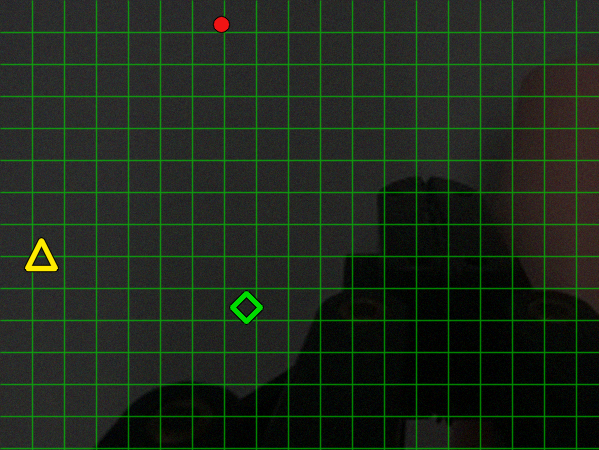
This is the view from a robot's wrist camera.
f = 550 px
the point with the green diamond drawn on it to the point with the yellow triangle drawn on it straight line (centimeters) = 5.5
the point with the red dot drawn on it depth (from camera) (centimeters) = 14.2
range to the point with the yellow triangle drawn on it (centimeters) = 14.6
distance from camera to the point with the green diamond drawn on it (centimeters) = 12.7
